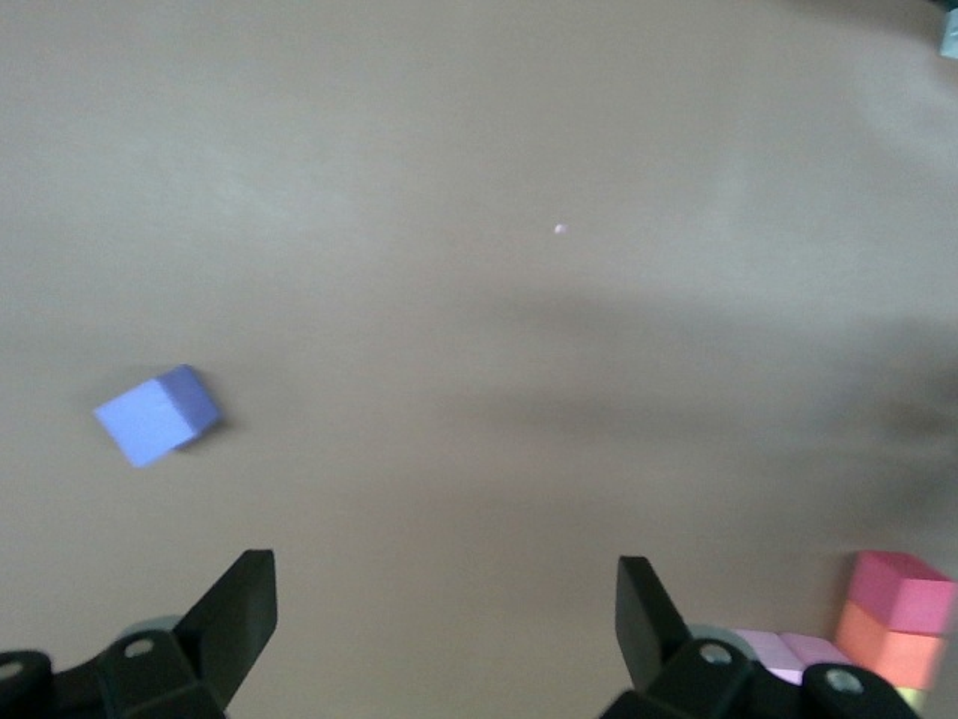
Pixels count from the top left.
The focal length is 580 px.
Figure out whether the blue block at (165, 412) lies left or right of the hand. Left
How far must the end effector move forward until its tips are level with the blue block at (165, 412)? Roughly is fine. Approx. 32 cm
